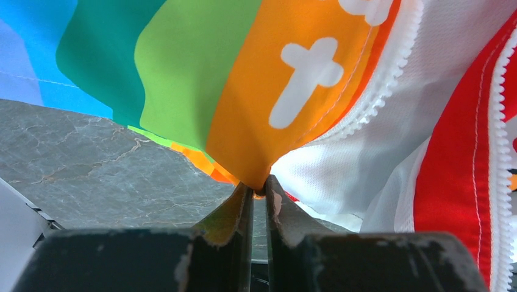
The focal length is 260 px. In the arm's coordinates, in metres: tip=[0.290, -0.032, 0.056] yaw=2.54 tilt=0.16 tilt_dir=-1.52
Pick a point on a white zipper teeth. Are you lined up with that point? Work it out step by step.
White zipper teeth: pixel (500, 157)
Going straight down, the gripper lands at: (265, 130)
Error right in the picture ≈ 0.106 m
Error up in the picture ≈ 0.034 m (measured parallel to the ground, though from here the point appears below the landing spot)
Picture right, in the arm's axes = (cos(yaw), sin(yaw)) = (cos(2.54), sin(2.54)) = (-0.824, 0.566)
Picture up, in the arm's axes = (-sin(yaw), cos(yaw)) = (-0.566, -0.824)
Move = error right * picture right + error up * picture up = 0.106 * (-0.824, 0.566) + 0.034 * (-0.566, -0.824) = (-0.107, 0.032) m
Goal = tip + move = (0.290, -0.032) + (-0.107, 0.032) = (0.183, 0.000) m
Length of the move = sqrt((-0.107)^2 + 0.032^2) = 0.112 m
Lined up (within 0.02 m)? 0.112 >= 0.02, so no
